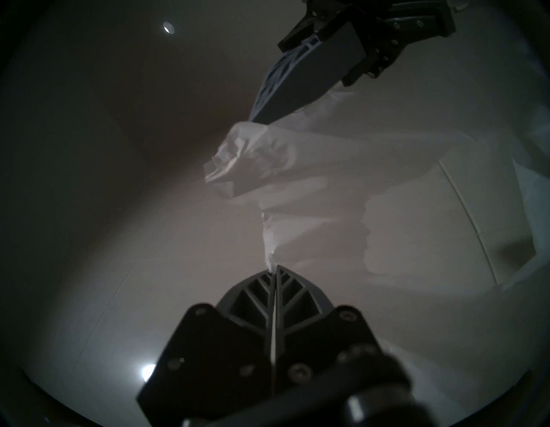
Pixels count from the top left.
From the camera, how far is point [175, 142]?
106.7 centimetres.
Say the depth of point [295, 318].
8.5 centimetres.
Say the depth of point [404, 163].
31.2 centimetres.
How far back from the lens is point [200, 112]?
96.3 centimetres.
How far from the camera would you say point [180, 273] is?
34.1 centimetres.
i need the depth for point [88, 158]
85.2 centimetres.
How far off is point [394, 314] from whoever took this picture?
17.5 centimetres.
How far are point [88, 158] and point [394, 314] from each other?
125.7 centimetres.
